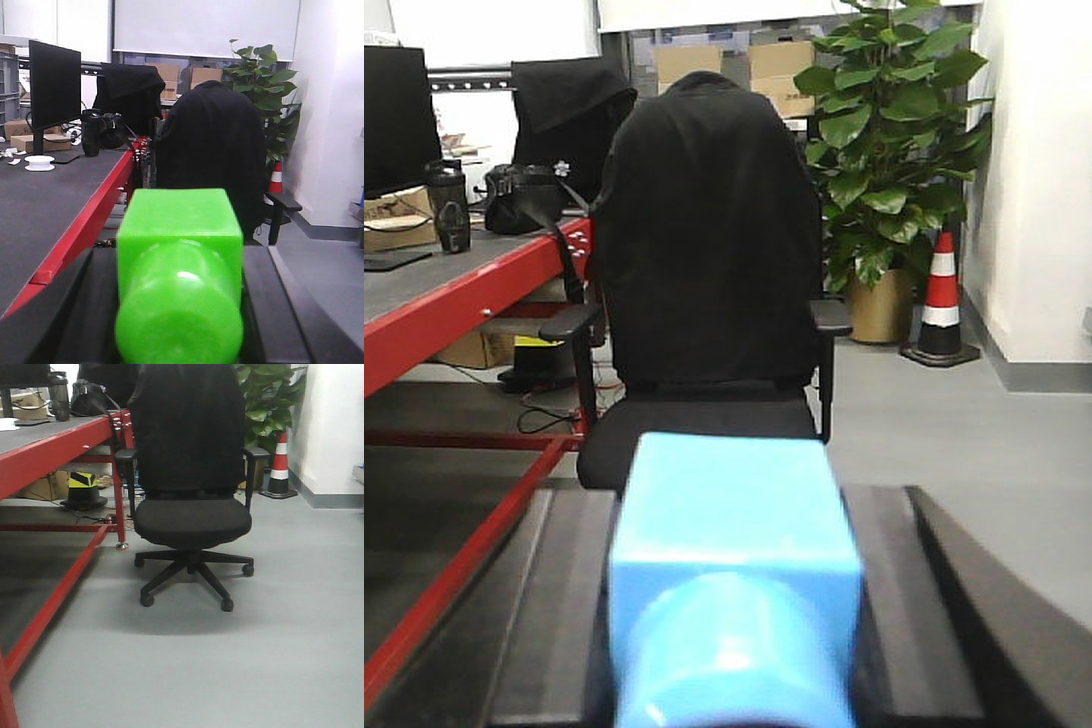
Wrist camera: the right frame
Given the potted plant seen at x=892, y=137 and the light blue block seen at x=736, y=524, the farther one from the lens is the potted plant.
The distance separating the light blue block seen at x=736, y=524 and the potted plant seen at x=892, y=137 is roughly 2.79 metres.
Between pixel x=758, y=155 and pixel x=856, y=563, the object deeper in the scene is pixel x=758, y=155.
